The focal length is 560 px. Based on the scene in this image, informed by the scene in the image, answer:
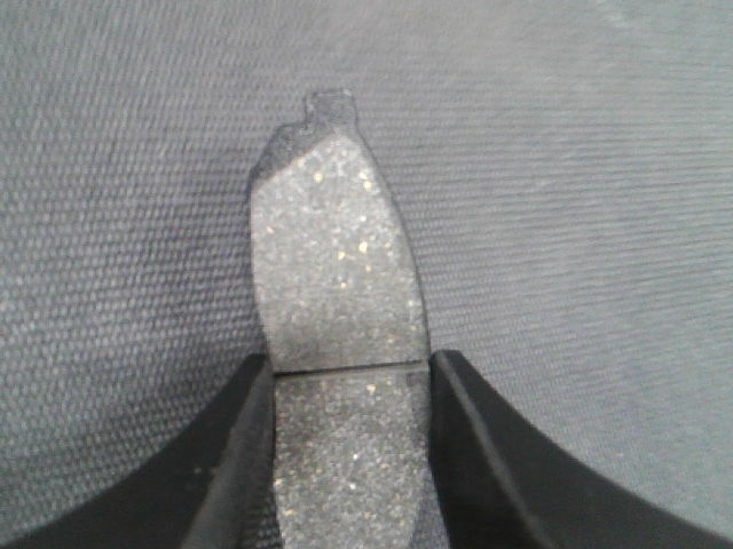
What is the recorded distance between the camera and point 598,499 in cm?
6.8

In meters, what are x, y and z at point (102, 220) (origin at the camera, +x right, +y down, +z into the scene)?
(-0.054, -0.006, 0.124)

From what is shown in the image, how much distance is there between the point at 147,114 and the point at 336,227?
0.172 feet

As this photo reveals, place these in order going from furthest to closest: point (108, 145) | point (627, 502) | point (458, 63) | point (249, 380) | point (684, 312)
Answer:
point (684, 312) → point (458, 63) → point (108, 145) → point (249, 380) → point (627, 502)

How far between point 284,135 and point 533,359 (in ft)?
0.33

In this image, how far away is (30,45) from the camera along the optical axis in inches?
4.68

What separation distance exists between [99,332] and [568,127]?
14.2 centimetres

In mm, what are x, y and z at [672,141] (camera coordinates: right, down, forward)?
(107, -36, 191)

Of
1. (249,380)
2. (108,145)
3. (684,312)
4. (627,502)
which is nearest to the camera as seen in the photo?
(627,502)

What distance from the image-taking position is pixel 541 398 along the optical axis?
0.17 metres

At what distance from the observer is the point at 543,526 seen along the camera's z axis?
6.2 centimetres

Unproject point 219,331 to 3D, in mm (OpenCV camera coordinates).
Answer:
(-31, 19, 132)

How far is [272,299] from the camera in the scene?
11.3 centimetres

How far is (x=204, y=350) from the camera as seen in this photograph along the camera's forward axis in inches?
5.17

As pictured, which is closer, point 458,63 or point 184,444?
point 184,444

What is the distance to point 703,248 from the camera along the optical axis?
7.70 inches

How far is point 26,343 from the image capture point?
0.388 feet

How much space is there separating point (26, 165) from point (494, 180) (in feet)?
0.38

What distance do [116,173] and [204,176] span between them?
0.74 inches

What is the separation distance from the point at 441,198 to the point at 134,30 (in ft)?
0.28

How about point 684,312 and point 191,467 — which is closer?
point 191,467

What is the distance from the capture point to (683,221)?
0.629 feet

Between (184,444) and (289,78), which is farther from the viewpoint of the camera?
(289,78)
